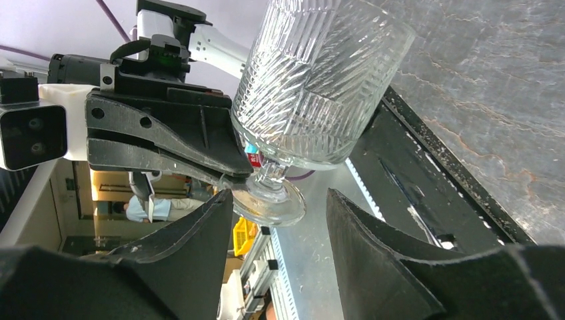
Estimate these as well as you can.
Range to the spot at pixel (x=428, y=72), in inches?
Close to 15.3 inches.
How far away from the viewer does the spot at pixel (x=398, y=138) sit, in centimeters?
Close to 42.6 centimeters.
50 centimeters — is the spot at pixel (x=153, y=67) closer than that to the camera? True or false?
true
